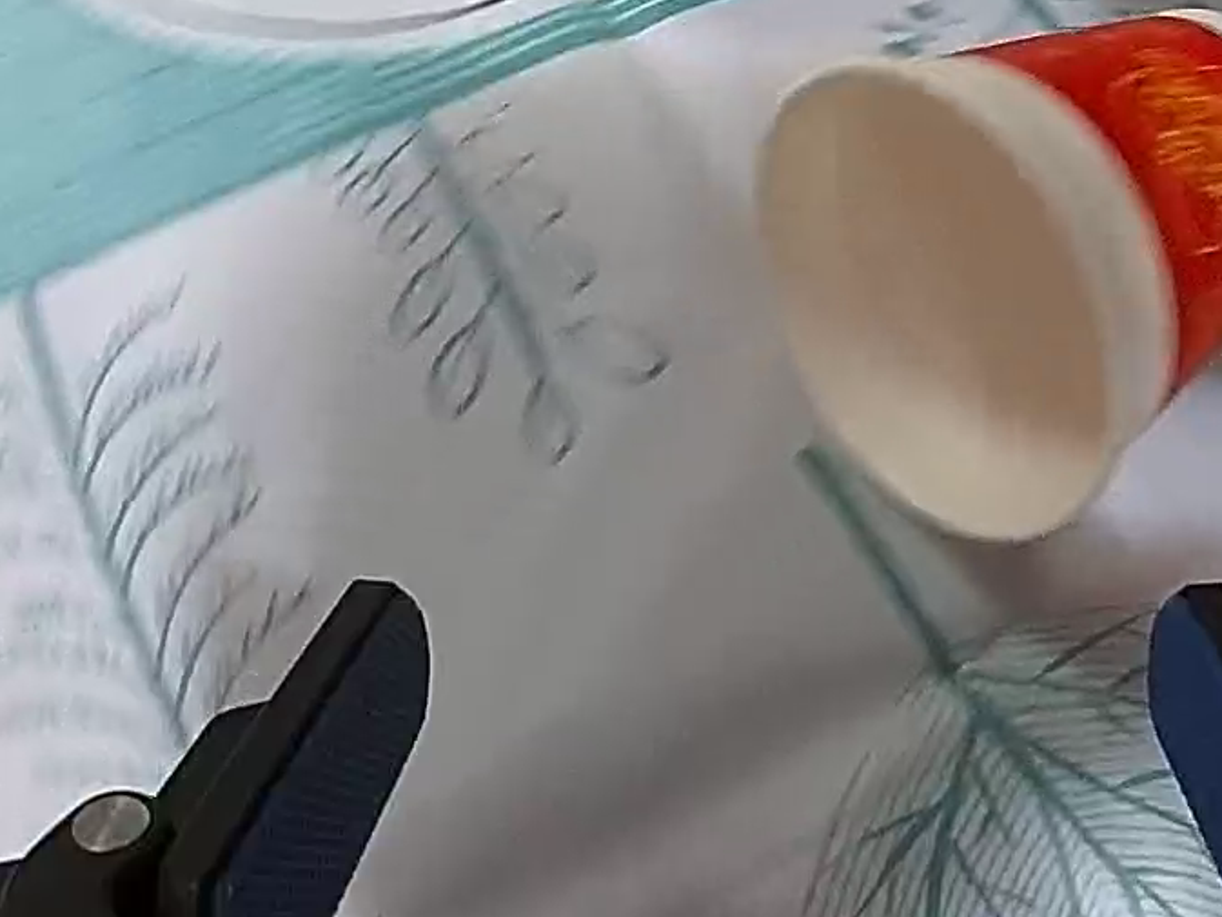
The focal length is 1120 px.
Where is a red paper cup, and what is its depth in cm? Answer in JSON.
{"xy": [1008, 246], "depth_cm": 13.0}
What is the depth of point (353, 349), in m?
0.174
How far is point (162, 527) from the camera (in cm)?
15.5
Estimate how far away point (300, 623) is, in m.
0.154
